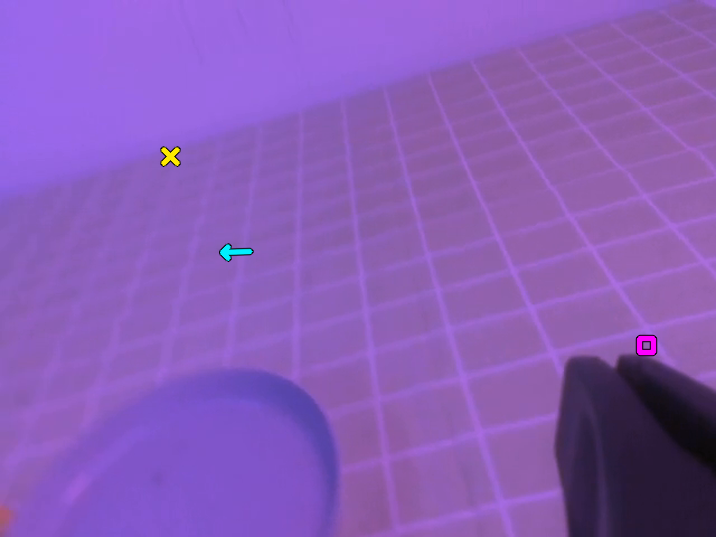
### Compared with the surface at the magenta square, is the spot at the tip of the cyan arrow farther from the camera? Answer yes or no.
yes

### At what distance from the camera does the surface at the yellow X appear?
796 millimeters

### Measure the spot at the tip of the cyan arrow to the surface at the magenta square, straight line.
350 millimeters

